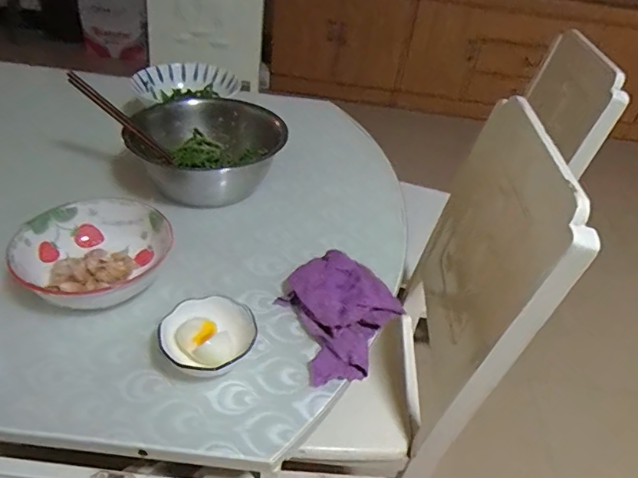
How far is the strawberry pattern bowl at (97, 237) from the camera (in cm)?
61.2
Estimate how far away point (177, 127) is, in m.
0.79
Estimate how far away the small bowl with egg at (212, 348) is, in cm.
54.0
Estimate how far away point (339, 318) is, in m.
0.59
